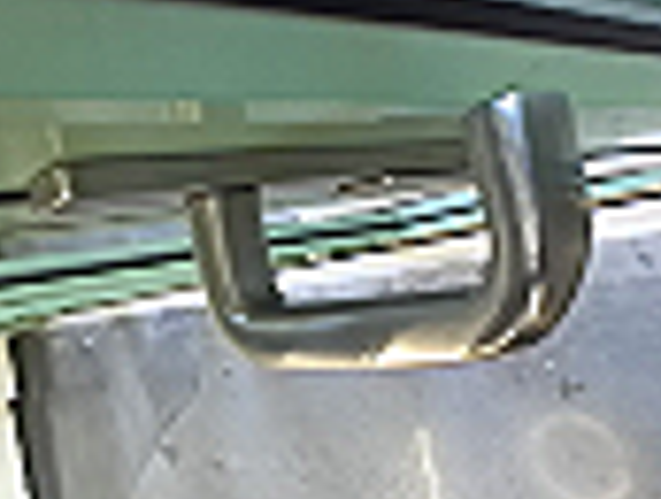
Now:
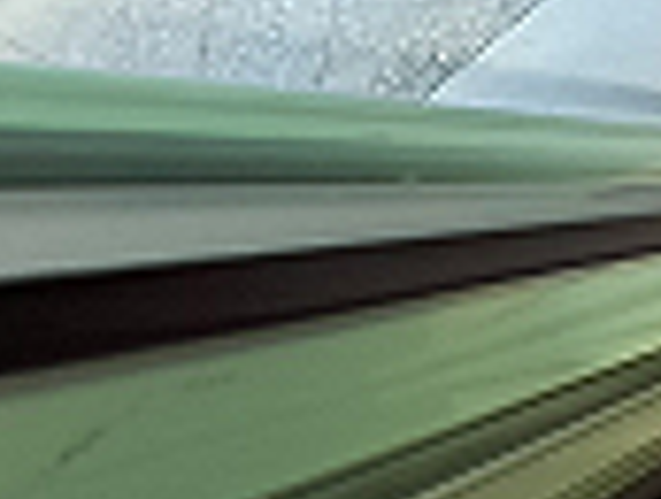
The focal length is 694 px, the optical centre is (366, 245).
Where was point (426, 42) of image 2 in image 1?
out of view
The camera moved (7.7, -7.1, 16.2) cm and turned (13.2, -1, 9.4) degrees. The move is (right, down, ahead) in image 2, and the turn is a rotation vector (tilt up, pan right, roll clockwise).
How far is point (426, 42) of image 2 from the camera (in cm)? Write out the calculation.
In image 1: out of view, so can't triangulate
Estimated depth ≈ 125.3 cm
